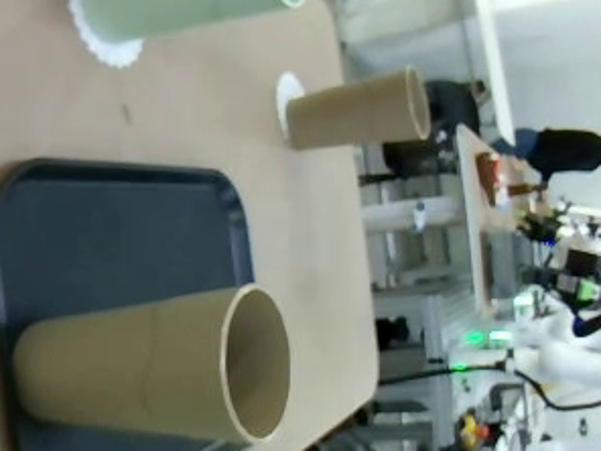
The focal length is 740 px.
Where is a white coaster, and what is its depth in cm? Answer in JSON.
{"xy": [116, 53], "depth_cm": 57.8}
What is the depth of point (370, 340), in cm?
106.3
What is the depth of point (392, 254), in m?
2.638
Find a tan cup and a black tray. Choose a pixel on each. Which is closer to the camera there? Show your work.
Tan cup: pixel (193, 366), depth ≈ 36.6 cm
Black tray: pixel (84, 234), depth ≈ 52.6 cm
Depths: 36.6 < 52.6
Closer to the camera: tan cup
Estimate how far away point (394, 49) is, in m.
3.588
